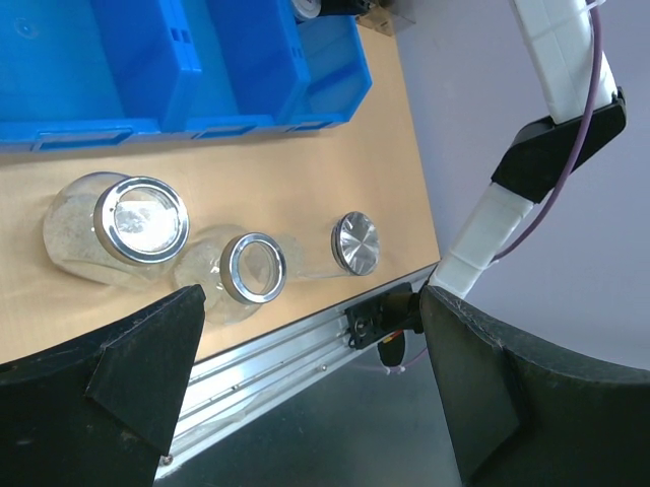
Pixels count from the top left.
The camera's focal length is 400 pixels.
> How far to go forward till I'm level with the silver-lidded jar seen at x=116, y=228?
10.9 centimeters
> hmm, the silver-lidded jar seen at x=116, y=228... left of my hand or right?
left
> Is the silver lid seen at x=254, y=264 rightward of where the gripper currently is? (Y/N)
N
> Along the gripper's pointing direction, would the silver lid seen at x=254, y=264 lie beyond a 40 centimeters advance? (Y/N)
N
